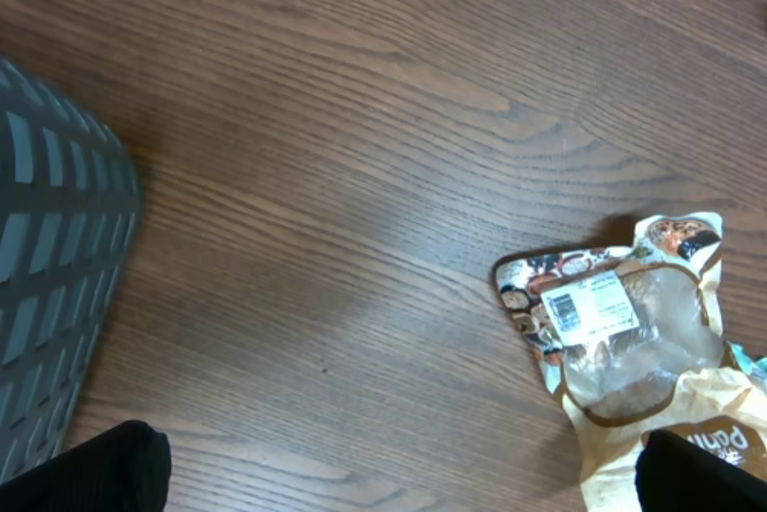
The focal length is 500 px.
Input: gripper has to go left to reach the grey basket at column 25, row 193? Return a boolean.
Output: True
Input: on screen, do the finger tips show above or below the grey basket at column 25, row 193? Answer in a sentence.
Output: In the photo, the finger tips are below the grey basket at column 25, row 193.
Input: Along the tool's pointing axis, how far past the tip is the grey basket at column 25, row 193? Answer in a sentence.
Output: In the gripper's forward direction, the gap from the tips to the grey basket at column 25, row 193 measures 3.4 inches.
